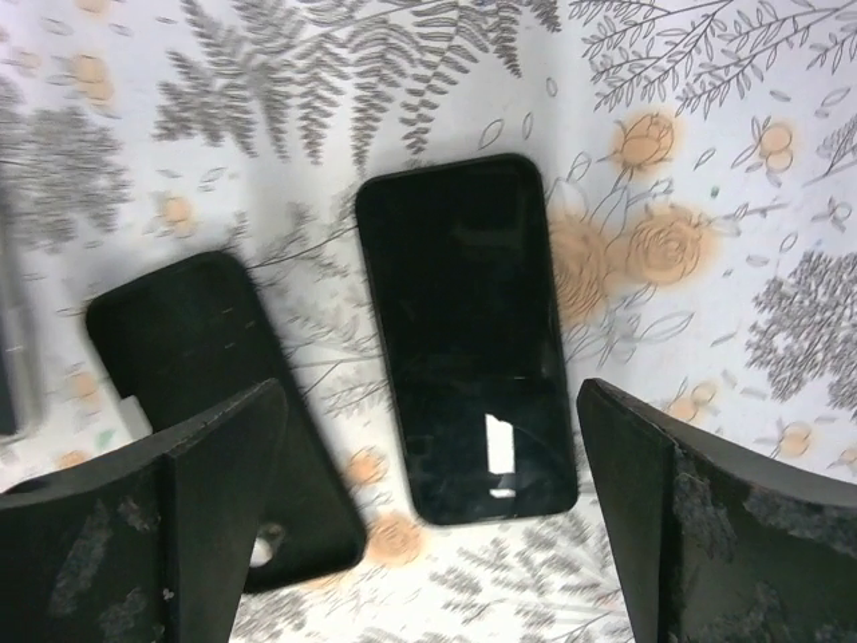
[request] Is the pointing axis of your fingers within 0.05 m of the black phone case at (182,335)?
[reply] no
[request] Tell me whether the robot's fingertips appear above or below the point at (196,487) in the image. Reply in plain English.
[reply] The robot's fingertips appear above the point at (196,487) in the image.
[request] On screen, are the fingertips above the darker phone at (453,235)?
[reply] No.
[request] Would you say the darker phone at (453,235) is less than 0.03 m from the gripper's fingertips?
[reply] no
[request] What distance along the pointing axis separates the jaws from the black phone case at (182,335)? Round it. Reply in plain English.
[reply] Still 0.06 m.
